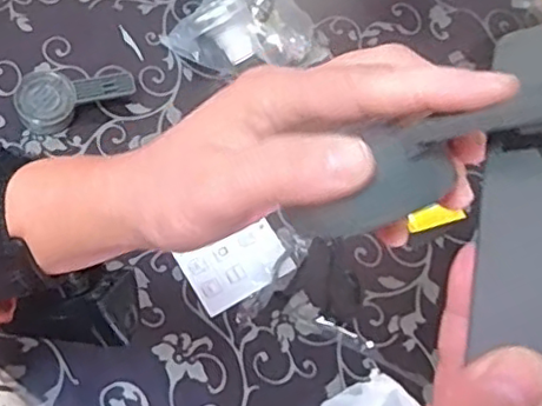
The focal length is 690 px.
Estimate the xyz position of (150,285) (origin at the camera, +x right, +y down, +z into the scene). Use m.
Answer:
(-0.112, 0.075, 0.628)

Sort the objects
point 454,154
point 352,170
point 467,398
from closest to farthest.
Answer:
point 467,398 → point 352,170 → point 454,154

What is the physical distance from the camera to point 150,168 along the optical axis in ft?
0.831

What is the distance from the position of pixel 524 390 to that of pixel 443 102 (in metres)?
0.079

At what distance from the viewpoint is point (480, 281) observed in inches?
8.26

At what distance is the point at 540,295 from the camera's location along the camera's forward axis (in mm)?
199

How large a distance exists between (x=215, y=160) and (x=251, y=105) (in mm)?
25

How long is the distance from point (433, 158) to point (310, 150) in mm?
40

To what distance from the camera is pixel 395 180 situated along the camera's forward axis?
0.223m

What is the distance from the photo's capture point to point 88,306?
0.317 m

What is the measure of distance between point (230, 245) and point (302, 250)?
0.068 metres

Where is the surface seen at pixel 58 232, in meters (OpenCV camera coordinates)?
(-0.086, 0.012, 0.270)

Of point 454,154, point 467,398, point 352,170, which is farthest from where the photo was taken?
point 454,154

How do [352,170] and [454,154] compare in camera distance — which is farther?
[454,154]

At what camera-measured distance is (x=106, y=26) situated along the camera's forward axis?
705 millimetres

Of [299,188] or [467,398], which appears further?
[299,188]

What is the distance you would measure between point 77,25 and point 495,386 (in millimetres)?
623

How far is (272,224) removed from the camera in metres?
0.675

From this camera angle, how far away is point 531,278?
202mm

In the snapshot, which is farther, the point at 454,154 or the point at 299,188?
the point at 454,154

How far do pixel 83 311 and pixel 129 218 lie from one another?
8.6 cm

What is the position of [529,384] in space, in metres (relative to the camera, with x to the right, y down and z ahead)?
(0.059, 0.042, 0.182)

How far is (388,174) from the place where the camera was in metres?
0.222
